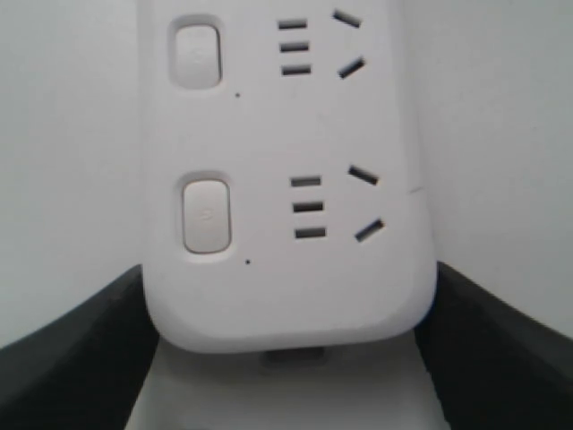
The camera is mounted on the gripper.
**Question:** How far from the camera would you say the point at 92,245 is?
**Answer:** Around 0.137 m

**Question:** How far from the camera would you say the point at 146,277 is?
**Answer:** Around 0.100 m

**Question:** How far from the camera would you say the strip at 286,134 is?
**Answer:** Around 0.104 m

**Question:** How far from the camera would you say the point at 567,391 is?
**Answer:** Around 0.068 m

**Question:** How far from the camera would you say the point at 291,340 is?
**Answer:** Around 0.096 m

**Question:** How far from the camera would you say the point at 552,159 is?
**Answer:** Around 0.146 m

